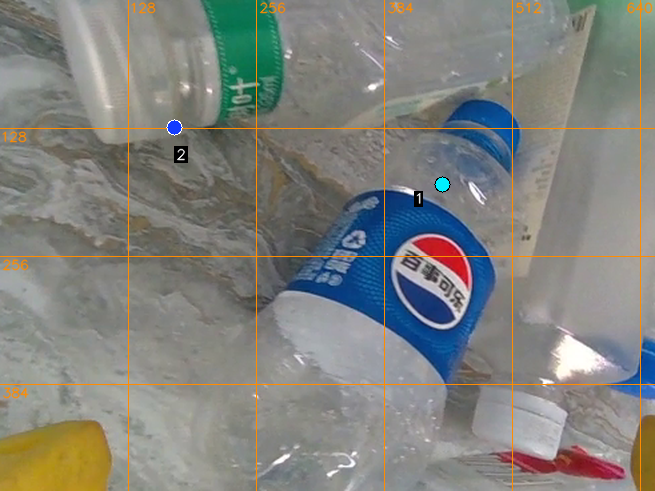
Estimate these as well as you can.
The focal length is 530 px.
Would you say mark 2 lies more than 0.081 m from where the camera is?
Yes
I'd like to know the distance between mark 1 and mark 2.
0.077 m
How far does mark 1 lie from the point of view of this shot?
0.154 m
